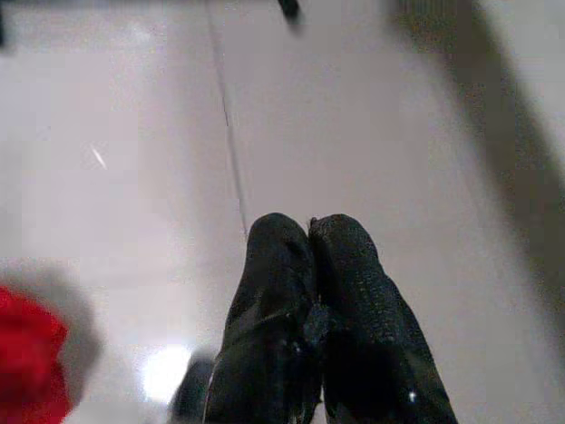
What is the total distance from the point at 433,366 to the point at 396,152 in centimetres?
83.6

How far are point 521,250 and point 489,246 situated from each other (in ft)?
0.255

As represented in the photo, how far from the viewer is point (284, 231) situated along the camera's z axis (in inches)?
3.05

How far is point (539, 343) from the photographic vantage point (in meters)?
0.831

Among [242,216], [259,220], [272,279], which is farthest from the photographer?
[242,216]

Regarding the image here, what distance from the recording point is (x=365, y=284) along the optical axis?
68mm

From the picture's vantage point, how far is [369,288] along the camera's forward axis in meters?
0.067

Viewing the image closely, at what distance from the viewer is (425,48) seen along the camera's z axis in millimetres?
915

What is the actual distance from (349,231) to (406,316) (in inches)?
0.89

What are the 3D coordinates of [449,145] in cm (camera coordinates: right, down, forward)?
(39.9, -15.9, 86.8)

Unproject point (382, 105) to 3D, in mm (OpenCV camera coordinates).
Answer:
(236, -253, 865)

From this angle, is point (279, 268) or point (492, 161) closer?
point (279, 268)

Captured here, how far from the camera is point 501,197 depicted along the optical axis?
33.70 inches

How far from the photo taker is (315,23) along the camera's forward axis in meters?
0.898

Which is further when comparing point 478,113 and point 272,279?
point 478,113

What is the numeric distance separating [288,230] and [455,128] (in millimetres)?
925

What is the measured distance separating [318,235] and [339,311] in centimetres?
2.1

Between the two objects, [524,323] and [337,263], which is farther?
[524,323]

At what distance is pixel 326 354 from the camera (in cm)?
6.3

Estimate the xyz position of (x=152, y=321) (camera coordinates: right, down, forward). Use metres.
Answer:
(-0.228, 0.192, 0.634)

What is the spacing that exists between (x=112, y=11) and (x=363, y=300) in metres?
1.040

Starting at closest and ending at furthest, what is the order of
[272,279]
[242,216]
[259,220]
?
[272,279]
[259,220]
[242,216]

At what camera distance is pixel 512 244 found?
2.793 feet
